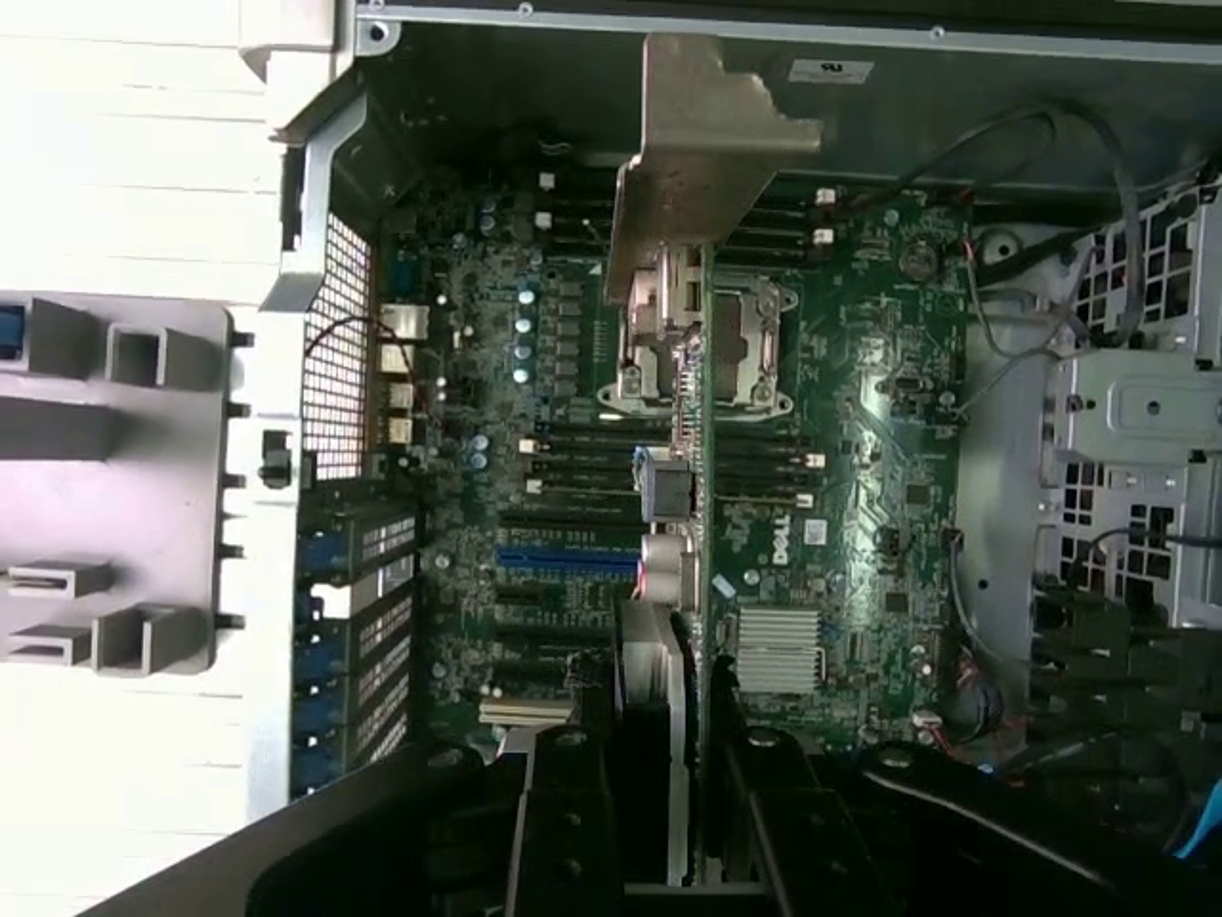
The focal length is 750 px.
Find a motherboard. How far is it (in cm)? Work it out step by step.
Location: (531, 402)
Edge pixels: (407, 465), (955, 465)
Span in the image = 955 − 407 = 548 px
Real span ≈ 29.2 cm
Depth = focal length × real span ÷ span in the image = 750 × 29.2 ÷ 548 = 40.0 cm
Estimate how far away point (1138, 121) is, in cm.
30.8
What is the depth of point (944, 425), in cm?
39.9
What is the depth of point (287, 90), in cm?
25.2
